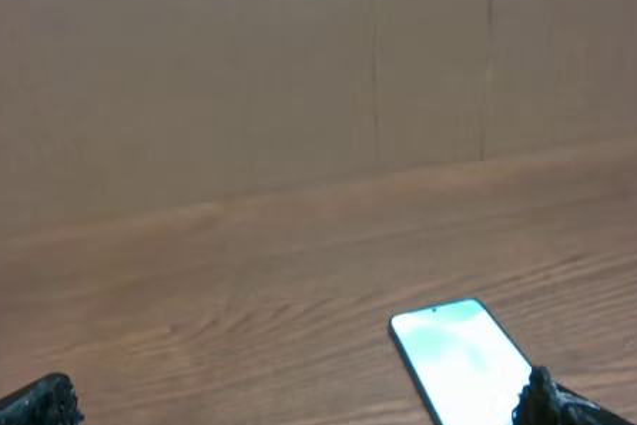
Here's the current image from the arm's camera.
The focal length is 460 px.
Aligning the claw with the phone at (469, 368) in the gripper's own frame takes 11 cm right and 14 cm down.
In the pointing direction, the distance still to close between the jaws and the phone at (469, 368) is 17 cm.
